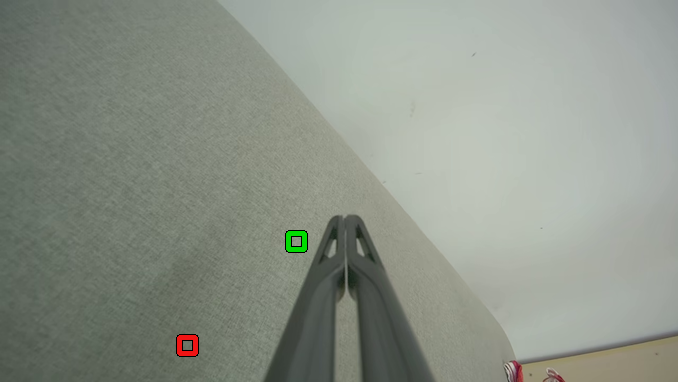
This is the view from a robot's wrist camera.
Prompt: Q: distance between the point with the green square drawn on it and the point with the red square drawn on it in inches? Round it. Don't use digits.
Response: Four inches

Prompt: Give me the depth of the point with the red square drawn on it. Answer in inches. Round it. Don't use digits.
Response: Five inches

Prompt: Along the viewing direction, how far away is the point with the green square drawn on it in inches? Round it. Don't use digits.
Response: Nine inches

